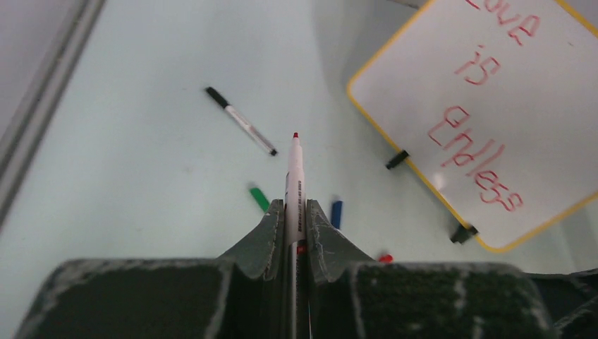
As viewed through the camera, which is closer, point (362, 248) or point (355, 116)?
point (362, 248)

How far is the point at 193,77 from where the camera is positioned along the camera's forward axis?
1.513 ft

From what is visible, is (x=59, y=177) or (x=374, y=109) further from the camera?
(x=374, y=109)

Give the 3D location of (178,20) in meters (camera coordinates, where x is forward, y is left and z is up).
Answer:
(0.495, 0.203, 0.246)

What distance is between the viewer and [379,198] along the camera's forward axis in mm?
463

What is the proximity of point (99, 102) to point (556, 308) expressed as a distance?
524mm

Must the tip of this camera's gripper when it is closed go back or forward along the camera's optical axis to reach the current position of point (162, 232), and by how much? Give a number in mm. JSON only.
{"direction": "forward", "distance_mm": 218}

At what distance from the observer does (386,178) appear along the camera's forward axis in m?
0.48

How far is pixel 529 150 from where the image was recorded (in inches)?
16.33

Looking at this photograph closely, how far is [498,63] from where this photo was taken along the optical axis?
414 mm

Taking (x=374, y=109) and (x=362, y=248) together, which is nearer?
(x=362, y=248)

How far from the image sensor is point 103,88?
418 mm

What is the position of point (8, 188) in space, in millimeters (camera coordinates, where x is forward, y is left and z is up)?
(346, 338, -21)

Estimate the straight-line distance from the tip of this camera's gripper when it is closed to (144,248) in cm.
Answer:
28.6

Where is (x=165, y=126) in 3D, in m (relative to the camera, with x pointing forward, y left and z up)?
(0.419, 0.189, 0.060)

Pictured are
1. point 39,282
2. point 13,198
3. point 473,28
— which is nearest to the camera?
point 39,282

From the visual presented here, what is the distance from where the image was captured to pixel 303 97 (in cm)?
50.0

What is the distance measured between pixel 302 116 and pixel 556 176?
36.4 centimetres

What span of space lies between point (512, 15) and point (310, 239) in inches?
18.52

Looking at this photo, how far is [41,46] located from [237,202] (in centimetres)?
36.1

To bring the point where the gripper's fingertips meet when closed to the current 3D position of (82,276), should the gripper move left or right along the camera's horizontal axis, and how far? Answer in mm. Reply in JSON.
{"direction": "left", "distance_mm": 22}

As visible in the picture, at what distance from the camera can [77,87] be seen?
0.41m

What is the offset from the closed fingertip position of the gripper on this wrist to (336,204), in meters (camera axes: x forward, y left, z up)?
(0.283, -0.052, -0.030)

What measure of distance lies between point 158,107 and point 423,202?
425 millimetres

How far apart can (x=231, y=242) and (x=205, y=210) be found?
5.4 cm

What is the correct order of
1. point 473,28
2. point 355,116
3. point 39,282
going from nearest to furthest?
point 39,282
point 473,28
point 355,116

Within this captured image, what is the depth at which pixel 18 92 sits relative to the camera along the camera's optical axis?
1.302 feet
